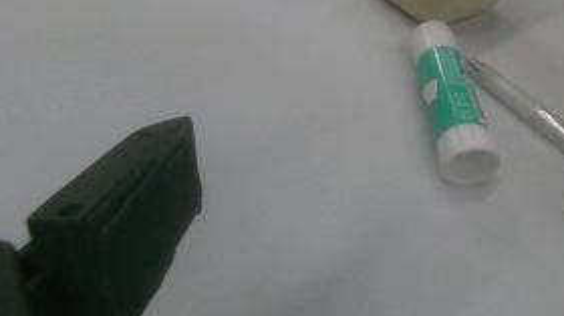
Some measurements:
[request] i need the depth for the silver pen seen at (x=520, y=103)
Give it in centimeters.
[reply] 23.2 centimeters
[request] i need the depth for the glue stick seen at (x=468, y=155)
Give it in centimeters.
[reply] 18.3 centimeters
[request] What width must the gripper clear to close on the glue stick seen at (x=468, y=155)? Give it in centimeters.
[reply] 2.3 centimeters
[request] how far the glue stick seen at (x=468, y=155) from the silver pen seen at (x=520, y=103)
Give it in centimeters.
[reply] 6.8 centimeters
